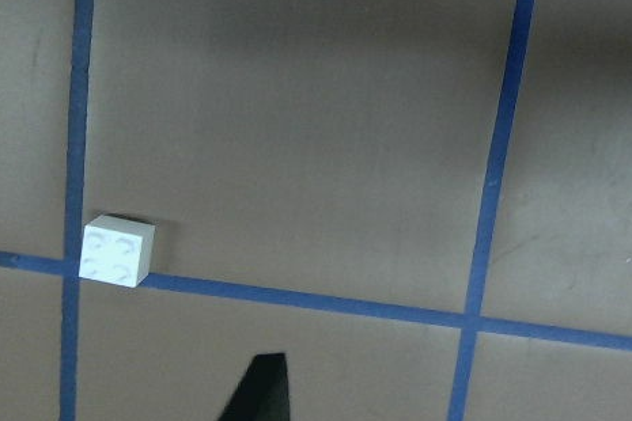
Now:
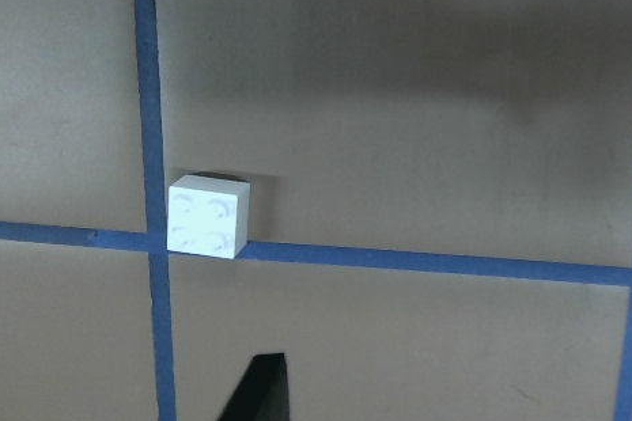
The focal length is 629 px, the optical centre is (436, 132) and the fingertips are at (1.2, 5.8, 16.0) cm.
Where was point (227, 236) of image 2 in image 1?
[131, 269]
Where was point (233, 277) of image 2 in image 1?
[134, 302]
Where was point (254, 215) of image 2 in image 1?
[156, 252]
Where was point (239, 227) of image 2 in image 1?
[142, 261]
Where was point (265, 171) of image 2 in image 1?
[169, 217]
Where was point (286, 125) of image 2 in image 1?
[189, 180]
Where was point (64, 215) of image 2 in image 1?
out of view
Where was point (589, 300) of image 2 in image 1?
[428, 338]
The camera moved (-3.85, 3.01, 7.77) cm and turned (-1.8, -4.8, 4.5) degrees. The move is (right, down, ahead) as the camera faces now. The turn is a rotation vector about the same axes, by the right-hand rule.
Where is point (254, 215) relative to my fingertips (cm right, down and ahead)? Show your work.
Same point in image 1: (156, 252)
Lens distortion: small
Corrected for the turn = (156, 252) rotated by (1.8, 4.8, -4.5) degrees = (227, 247)
Disparity in y = 247 − 215 = 32 px
Pixels from centre = 247 − 132 = 115 px
Depth = (focal length × move down − pixels from centre × move ahead) ÷ disparity = (629 × 3.01 − 115 × 7.77) ÷ 32 = (1893.29 − 893.55) ÷ 32 = 999.74 ÷ 32 = 31.2 cm
Right of the camera = (x − centre x) × depth ÷ focal length = (254 − 436) × 31.2 ÷ 629 = -9.0 cm
Down from the camera = (y − centre y) × depth ÷ focal length = (215 − 132) × 31.2 ÷ 629 = 4.1 cm
From the fingertips = (right, down, depth) − fingertips = (-9.0, 4.1, 31.2) − (1.2, 5.8, 16.0) = (-10.2, -1.7, 15.2) cm
If I closed now, would that point be between the fingertips? no
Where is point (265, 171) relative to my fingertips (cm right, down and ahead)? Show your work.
Same point in image 1: (169, 217)
Lens distortion: small
Corrected for the turn = (169, 217) rotated by (1.8, 4.8, -4.5) degrees = (236, 213)
Disparity in y = 213 − 171 = 42 px
Pixels from centre = 213 − 132 = 81 px
Depth = (focal length × move down − pixels from centre × move ahead) ÷ disparity = (629 × 3.01 − 81 × 7.77) ÷ 42 = (1893.29 − 629.37) ÷ 42 = 1263.92 ÷ 42 = 30.1 cm
Right of the camera = (x − centre x) × depth ÷ focal length = (265 − 436) × 30.1 ÷ 629 = -8.2 cm
Down from the camera = (y − centre y) × depth ÷ focal length = (171 − 132) × 30.1 ÷ 629 = 1.9 cm
From the fingertips = (right, down, depth) − fingertips = (-8.2, 1.9, 30.1) − (1.2, 5.8, 16.0) = (-9.4, -3.9, 14.1) cm
If I closed now, would that point be between the fingertips? no
